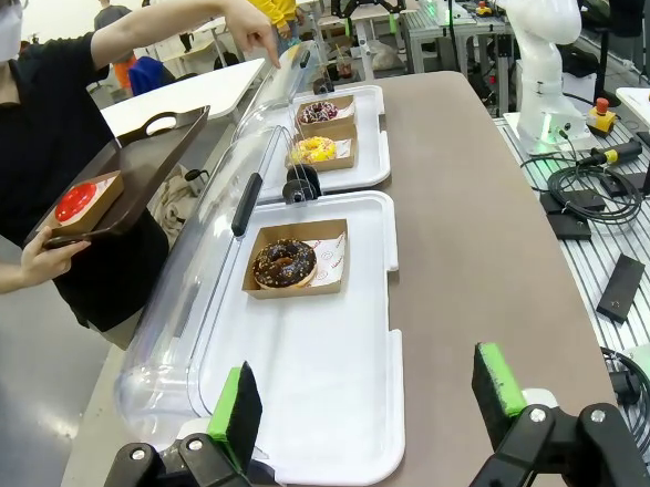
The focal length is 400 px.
Who is nearer to the camera, pixel (x=126, y=142) or pixel (x=339, y=299)? Answer: pixel (x=339, y=299)
Which one is less deep in the scene, pixel (x=590, y=175) or pixel (x=192, y=467)? Answer: pixel (x=192, y=467)
what depth is pixel (x=307, y=335) at Answer: 0.502 m
For this image, determine the depth of pixel (x=620, y=111). Answer: 2.245 m
What depth would a depth sensor at the camera report for pixel (x=465, y=149)? Answer: 0.739 m
I need the actual distance from pixel (x=465, y=149) to pixel (x=620, y=111), not the on-screen one. Answer: 2.526 m
